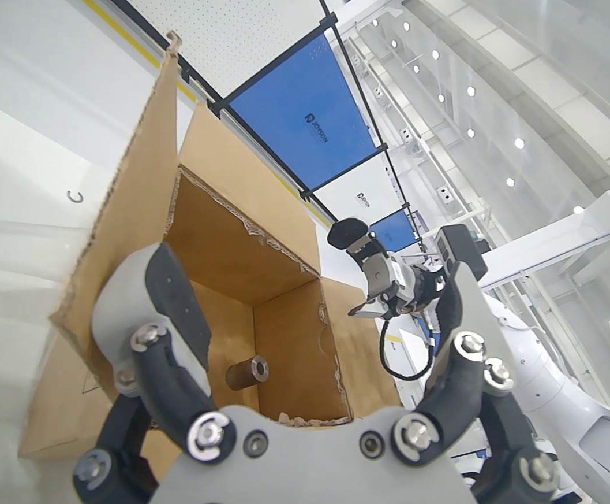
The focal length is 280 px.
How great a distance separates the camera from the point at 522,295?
20.022 ft

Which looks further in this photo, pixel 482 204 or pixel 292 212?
pixel 482 204

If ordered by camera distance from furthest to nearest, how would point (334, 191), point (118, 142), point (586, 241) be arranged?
point (586, 241) > point (334, 191) > point (118, 142)

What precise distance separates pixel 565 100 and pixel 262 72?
5.26 metres

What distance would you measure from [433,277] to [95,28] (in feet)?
6.85

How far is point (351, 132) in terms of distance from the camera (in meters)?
2.74

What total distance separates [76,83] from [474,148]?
7.32 metres

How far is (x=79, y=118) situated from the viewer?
1.13m

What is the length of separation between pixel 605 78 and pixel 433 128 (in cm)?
336.5

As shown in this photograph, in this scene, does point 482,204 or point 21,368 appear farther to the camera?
point 482,204

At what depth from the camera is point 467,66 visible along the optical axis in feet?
18.09

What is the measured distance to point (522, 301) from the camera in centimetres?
616.1

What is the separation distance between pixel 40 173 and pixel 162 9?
2061 mm

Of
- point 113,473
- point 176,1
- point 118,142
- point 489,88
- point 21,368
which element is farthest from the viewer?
point 489,88

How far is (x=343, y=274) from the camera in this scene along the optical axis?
359.3 centimetres

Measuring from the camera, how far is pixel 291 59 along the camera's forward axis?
2070 millimetres

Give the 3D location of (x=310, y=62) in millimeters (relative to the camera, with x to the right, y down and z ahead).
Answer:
(38, -1489, 2112)

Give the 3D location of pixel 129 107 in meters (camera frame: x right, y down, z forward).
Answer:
(-0.917, -0.751, 1.415)

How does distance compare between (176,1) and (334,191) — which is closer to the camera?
(176,1)

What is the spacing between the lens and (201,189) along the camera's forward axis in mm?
303

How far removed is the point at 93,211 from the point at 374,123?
2851 millimetres

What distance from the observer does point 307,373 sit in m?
0.42

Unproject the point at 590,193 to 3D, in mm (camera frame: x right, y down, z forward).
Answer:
(4997, -1027, 4353)
